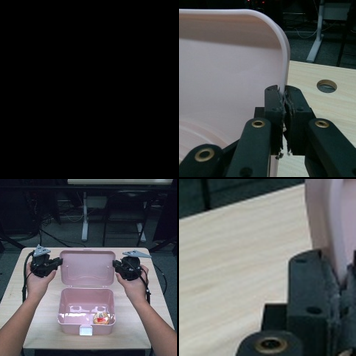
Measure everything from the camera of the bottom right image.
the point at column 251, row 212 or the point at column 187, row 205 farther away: the point at column 187, row 205
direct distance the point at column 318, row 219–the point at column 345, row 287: 2.0 cm
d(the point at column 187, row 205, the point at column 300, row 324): 149.4 cm
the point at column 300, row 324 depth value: 7.8 cm
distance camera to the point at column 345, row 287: 10.0 cm
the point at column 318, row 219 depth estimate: 10.7 cm
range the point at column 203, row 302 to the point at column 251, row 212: 14.7 cm
